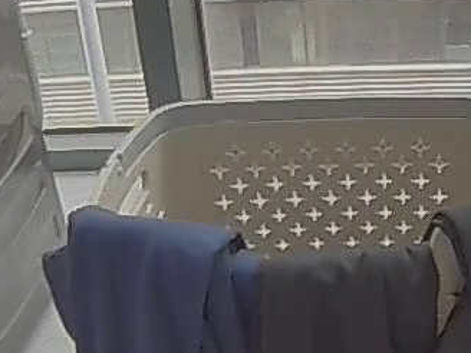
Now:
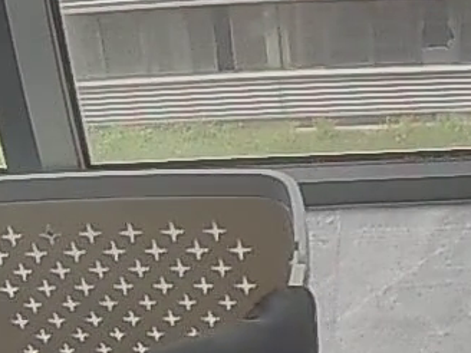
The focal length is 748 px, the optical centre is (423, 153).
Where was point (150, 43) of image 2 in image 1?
[281, 11]
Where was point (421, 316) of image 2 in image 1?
out of view
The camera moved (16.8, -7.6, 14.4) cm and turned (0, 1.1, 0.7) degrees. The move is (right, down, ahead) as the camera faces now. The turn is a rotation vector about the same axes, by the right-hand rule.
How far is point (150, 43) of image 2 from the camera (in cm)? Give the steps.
Same point in image 1: (281, 11)
Lens distortion: too large to triangulate
Depth by eye ≈ 120.3 cm
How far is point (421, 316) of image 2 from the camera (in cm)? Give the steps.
Same point in image 1: out of view, so can't triangulate
Depth by eye ≈ 100.9 cm
